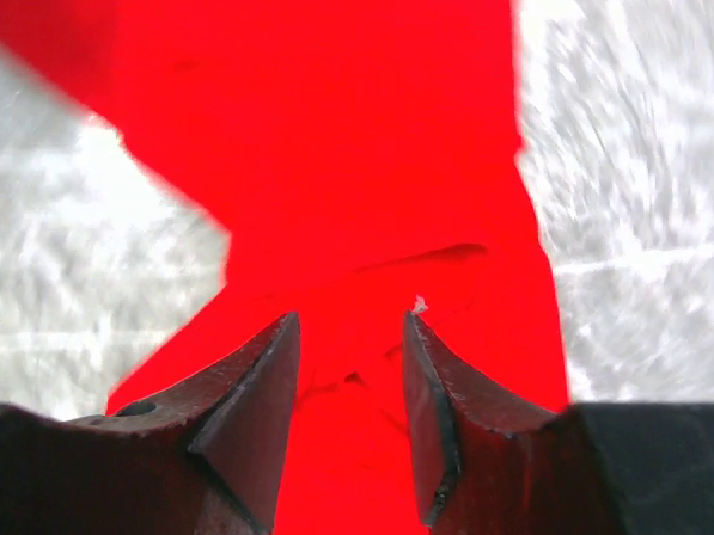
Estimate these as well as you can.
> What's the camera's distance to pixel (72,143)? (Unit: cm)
26.5 cm
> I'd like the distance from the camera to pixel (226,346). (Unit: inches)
10.5 in
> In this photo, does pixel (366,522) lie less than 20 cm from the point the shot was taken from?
No
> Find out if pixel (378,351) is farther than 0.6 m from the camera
No
